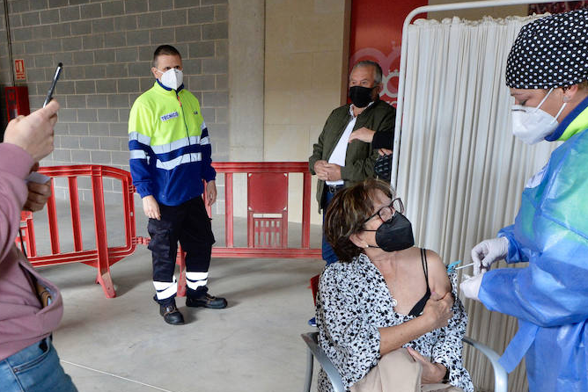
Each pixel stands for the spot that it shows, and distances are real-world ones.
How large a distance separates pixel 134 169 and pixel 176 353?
1.20 m

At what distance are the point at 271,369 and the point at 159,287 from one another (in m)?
1.09

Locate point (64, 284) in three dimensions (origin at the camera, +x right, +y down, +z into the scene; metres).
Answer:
(-1.86, 0.72, 4.60)

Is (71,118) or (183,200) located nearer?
(183,200)

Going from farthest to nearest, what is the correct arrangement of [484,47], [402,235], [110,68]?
1. [110,68]
2. [484,47]
3. [402,235]

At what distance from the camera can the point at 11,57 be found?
30.1 feet

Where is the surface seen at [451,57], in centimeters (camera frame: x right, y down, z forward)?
(62, -55, 261)

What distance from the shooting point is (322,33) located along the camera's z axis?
22.2ft

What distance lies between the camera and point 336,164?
383 cm

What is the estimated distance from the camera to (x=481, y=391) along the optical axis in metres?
2.85

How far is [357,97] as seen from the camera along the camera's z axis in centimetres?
370

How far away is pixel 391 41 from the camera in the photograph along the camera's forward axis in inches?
259

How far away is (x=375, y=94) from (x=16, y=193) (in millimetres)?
2944

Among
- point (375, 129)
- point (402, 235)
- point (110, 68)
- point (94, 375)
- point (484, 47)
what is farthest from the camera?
point (110, 68)

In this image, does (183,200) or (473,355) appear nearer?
(473,355)

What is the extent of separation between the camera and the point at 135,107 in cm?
373

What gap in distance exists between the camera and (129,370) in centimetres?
311

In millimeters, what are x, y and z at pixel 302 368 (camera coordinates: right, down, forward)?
(43, 970, 3253)

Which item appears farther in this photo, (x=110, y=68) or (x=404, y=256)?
(x=110, y=68)

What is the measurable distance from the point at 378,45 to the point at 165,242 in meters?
3.75

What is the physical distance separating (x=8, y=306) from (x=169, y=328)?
2.83 m

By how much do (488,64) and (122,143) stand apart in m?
6.57

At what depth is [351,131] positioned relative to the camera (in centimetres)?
379
